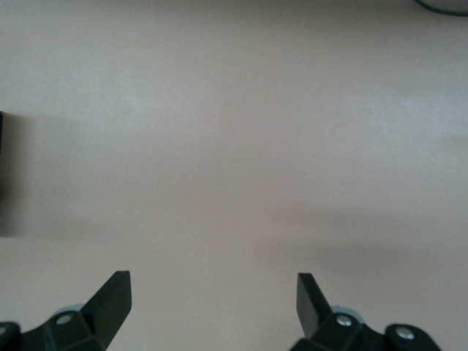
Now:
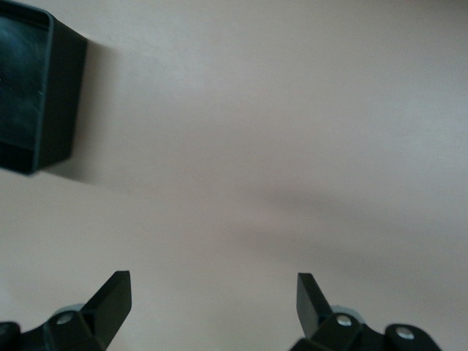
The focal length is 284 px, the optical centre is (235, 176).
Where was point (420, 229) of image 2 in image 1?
[326, 217]
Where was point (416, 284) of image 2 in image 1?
[336, 268]
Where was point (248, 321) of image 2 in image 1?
[193, 334]
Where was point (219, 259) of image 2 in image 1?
[153, 279]
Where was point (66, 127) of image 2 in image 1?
out of view
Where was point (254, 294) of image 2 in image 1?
[192, 307]
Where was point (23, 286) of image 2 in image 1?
out of view
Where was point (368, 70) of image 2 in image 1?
[245, 88]
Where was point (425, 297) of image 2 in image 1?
[348, 279]
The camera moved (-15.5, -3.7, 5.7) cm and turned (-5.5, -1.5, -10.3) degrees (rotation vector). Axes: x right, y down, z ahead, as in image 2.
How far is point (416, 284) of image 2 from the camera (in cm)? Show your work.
Match in image 1: (336, 268)
Lens distortion: small
Corrected for the turn = (336, 268) rotated by (5.5, 1.5, 10.3) degrees = (326, 256)
Disparity in x = 326 - 416 = -90 px
Pixels from centre = 326 - 235 = 91 px
Depth = (focal length * move right - pixels from centre * move ahead) / disparity = (284 * (-15.5) - 91 * 5.7) / (-90) = (-4402 - 518.7) / (-90) = -4920.7 / (-90) = 54.7 cm
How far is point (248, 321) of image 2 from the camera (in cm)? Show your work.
Match in image 1: (193, 334)
Lens distortion: small
Corrected for the turn = (193, 334) rotated by (5.5, 1.5, 10.3) degrees = (178, 291)
Disparity in x = 178 - 248 = -70 px
Pixels from centre = 178 - 235 = -57 px
Depth = (focal length * move right - pixels from centre * move ahead) / disparity = (284 * (-15.5) - (-57) * 5.7) / (-70) = (-4402 - (-324.9)) / (-70) = -4077.1 / (-70) = 58.2 cm
